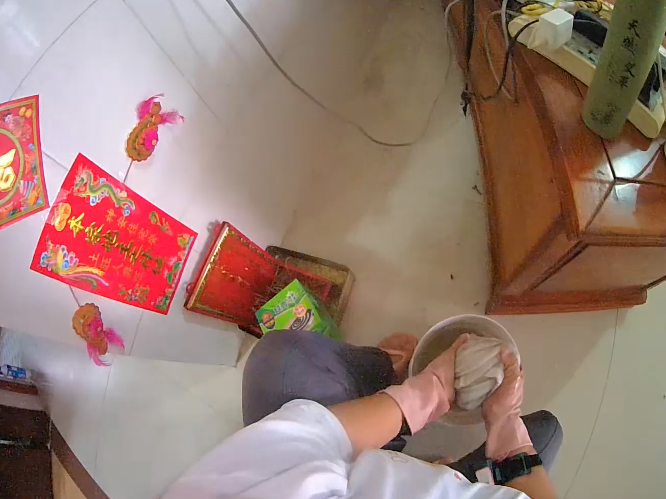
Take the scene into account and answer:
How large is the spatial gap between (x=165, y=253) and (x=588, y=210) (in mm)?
645

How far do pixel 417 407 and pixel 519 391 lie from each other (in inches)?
6.95

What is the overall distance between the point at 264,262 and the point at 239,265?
0.297ft

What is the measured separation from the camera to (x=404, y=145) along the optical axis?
86.0 cm

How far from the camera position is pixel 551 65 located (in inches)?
11.33

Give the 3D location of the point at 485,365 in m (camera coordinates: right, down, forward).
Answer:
(0.228, 0.176, 0.406)

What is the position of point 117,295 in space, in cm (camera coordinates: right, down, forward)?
(-37.3, 8.2, 44.0)

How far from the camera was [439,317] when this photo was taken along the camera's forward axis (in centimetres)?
73.6

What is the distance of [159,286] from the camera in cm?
53.1

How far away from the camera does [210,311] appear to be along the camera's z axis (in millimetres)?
659

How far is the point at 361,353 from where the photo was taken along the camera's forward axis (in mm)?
567

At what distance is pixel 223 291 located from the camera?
68.5cm

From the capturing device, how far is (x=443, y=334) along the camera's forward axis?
524 millimetres

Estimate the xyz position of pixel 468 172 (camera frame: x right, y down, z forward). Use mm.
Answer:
(404, -229, 847)

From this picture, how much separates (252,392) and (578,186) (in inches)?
17.33

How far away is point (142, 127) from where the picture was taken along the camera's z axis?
1.293 ft

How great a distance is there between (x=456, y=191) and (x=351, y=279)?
1.303 feet
